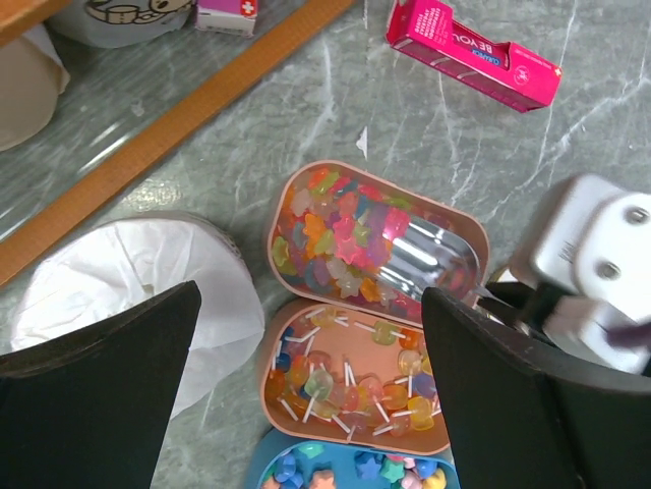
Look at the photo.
sideways offset of the blue tray at <338, 457> from fingertips	Right: 1.8 cm.
the blue tray at <338, 457> observed depth	34.8 cm.
